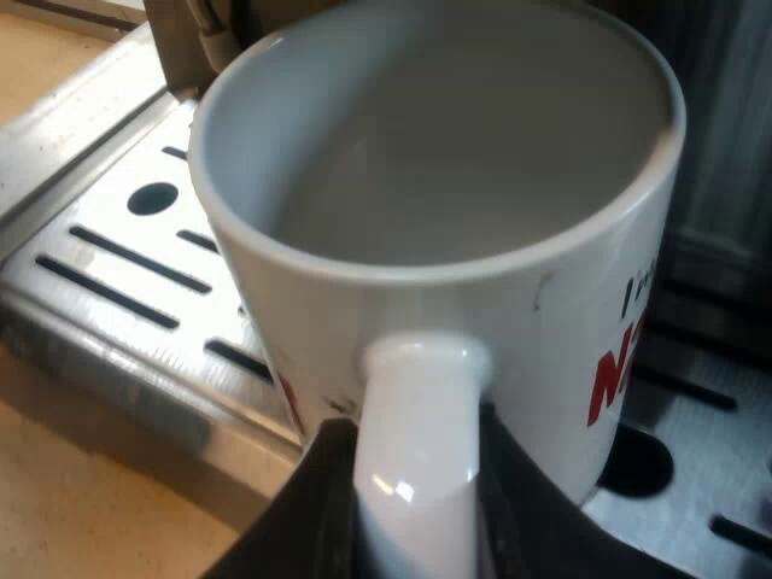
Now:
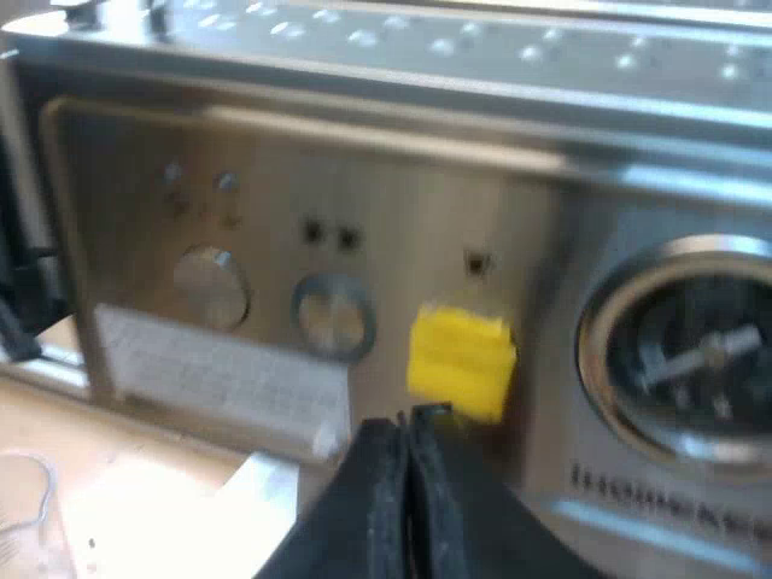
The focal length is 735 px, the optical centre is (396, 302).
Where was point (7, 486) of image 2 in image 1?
out of view
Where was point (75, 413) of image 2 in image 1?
[29, 24]
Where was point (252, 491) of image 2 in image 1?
[139, 54]
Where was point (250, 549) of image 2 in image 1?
[116, 105]
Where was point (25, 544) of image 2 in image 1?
out of view
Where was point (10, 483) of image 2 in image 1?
out of view
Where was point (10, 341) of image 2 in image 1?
out of view
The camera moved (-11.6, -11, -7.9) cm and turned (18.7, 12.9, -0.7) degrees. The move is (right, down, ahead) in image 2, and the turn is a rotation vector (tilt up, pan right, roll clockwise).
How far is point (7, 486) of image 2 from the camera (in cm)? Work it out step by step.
Match in image 1: out of view, so can't triangulate
Estimated depth ≈ 47.2 cm
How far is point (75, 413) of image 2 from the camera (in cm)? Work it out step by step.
Match in image 1: (29, 24)
Lens distortion: small
With the camera's turn undone = (29, 24) rotated by (-18.7, -12.9, 0.7) degrees = (-168, 250)
Disparity in x = -168 - 75 = -243 px
Pixels from centre = -168 - 396 = -564 px
Depth = (focal length · move right - pixels from centre · move ahead) / disparity = (735 · (-11.6) - (-564) · (-7.9)) / (-243) = (-8526 - 4455.6) / (-243) = -12981.6 / (-243) = 53.4 cm
